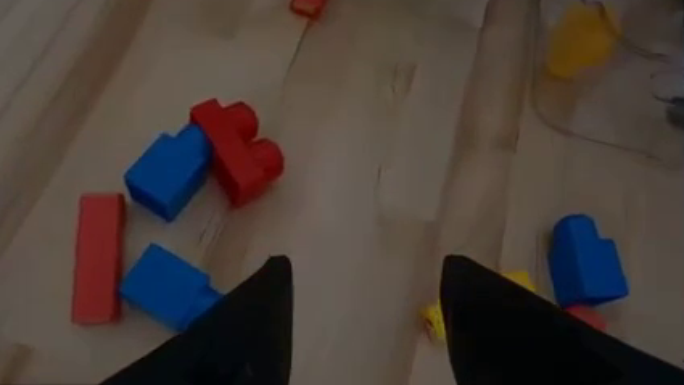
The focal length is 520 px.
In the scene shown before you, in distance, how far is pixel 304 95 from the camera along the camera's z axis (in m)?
0.384

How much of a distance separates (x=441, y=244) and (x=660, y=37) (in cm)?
32.0

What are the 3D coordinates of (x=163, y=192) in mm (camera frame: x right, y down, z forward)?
(-104, 0, 299)

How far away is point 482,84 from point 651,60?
0.178 m

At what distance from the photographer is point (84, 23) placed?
0.369m

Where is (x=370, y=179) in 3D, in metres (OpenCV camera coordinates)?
(0.020, -0.009, 0.368)

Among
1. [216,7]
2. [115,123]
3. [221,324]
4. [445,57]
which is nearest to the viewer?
[221,324]

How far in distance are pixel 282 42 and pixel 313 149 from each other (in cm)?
9.3

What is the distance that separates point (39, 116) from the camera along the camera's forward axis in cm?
33.4

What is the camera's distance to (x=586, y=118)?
17.06 inches

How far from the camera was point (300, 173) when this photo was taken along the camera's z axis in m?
0.358

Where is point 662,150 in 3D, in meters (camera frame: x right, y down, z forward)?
(0.265, -0.034, 0.436)

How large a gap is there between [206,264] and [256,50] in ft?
0.555

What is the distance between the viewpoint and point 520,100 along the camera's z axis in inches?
16.77

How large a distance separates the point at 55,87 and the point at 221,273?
0.171m

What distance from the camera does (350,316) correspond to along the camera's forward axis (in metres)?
0.326

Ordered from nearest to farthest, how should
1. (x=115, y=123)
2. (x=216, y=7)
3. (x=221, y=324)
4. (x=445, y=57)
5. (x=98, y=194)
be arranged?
(x=221, y=324) → (x=98, y=194) → (x=115, y=123) → (x=216, y=7) → (x=445, y=57)

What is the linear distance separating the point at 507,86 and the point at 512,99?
1.2 centimetres

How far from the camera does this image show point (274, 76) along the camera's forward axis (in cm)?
38.5

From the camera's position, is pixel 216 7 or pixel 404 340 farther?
pixel 216 7

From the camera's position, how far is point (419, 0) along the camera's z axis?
17.62 inches

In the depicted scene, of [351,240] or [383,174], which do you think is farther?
[383,174]

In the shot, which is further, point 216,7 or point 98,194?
point 216,7
